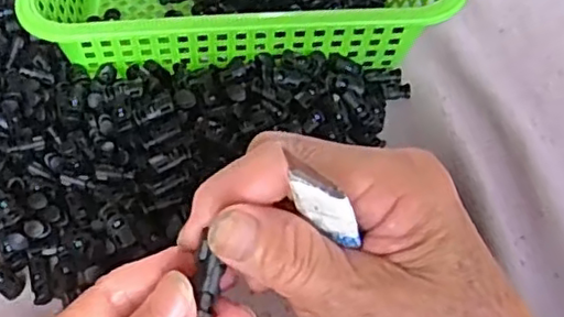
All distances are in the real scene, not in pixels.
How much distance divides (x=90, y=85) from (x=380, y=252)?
28.4cm

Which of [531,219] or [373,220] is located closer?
[373,220]

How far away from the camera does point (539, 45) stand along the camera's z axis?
540 mm

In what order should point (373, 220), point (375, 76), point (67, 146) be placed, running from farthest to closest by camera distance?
point (375, 76) > point (67, 146) > point (373, 220)

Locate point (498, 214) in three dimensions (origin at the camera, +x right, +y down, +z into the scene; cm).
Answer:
(12.7, 3.2, 43.3)

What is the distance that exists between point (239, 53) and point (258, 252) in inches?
11.04

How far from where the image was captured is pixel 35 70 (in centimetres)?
45.4

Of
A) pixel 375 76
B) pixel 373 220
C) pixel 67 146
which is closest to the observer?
pixel 373 220

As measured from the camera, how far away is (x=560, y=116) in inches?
19.42

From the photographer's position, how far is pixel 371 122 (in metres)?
0.47

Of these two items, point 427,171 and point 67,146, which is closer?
point 427,171

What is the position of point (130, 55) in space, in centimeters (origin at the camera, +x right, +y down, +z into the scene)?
(-10.6, -7.2, 46.1)

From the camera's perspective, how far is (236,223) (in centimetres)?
20.3

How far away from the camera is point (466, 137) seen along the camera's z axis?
1.546 feet

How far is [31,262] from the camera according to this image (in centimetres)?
39.0

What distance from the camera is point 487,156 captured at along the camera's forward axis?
46.3 cm

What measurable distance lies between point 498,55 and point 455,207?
343 mm

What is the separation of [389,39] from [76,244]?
24.5 centimetres

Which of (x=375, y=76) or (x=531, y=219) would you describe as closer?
(x=531, y=219)

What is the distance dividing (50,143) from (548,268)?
30.7 centimetres

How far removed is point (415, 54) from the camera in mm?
516

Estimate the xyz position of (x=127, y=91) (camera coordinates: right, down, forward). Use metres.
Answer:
(-0.101, -0.043, 0.433)

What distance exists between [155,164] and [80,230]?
0.06 m
